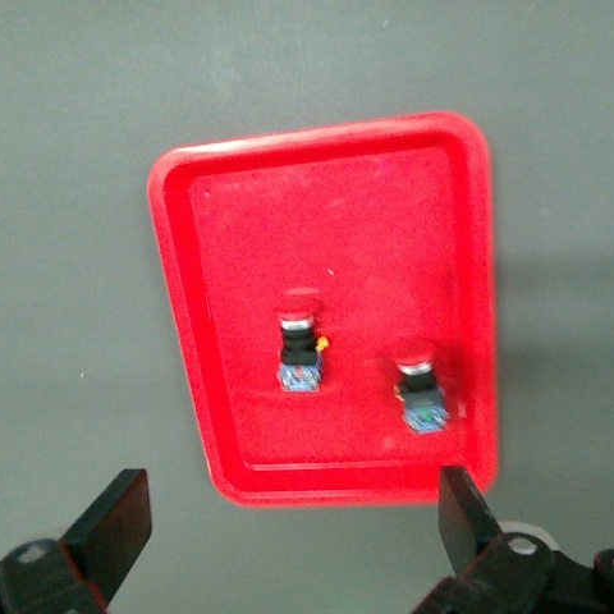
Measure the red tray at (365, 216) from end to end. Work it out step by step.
Actual size: about 33.5 cm
Edges: (312, 130), (363, 501)
Apparent size = sqrt((363 - 312)^2 + (501 - 130)^2) = 374 px
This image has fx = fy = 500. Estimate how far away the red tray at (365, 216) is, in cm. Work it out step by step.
Depth = focal length * actual size / apparent size = 500 * 33.5 / 374 = 44.8 cm
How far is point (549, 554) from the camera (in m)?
0.102
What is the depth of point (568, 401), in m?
0.439
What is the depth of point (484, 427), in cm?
43.5
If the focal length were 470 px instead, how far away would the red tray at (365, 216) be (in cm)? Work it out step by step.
Depth = focal length * actual size / apparent size = 470 * 33.5 / 374 = 42.1 cm
